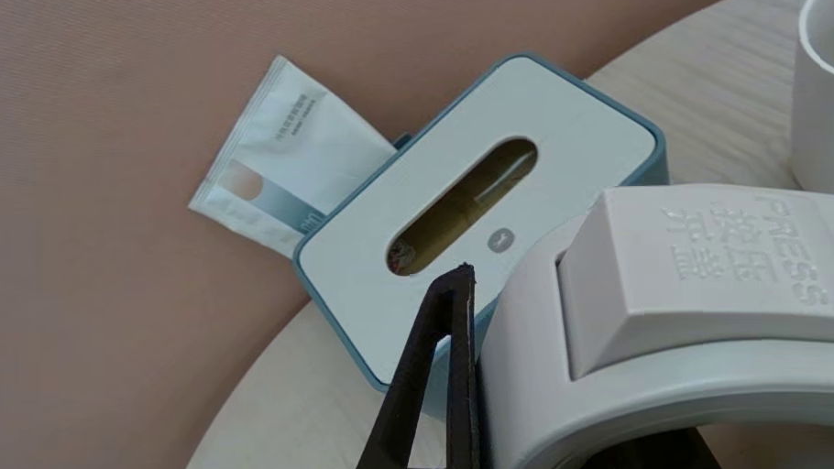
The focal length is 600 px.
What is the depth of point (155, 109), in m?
0.31
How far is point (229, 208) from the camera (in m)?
0.35
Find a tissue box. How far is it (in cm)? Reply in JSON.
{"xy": [468, 210], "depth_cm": 31.1}
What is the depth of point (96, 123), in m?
0.30
